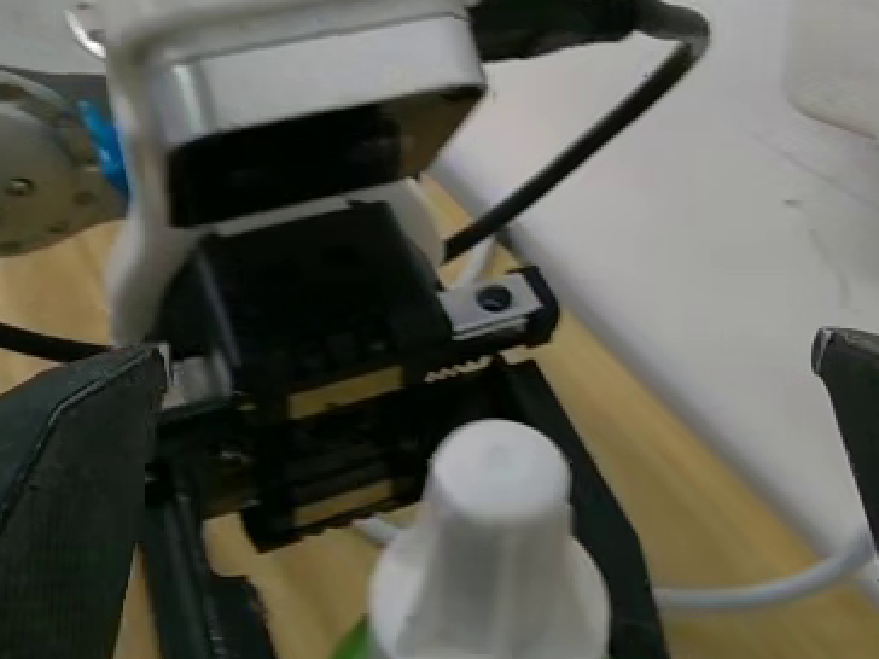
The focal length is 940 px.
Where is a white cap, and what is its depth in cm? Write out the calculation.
Pixel: (489, 614)
Edge pixels: (373, 601), (607, 617)
Span in pixels = √((607 − 373)² + (617 − 601)²) = 235 px
Real span ≈ 2.7 cm
Depth = focal length × real span ÷ span in pixels = 940 × 2.7 ÷ 235 = 10.8 cm
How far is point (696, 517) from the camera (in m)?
0.335
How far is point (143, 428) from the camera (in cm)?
9.5
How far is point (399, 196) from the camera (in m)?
0.166
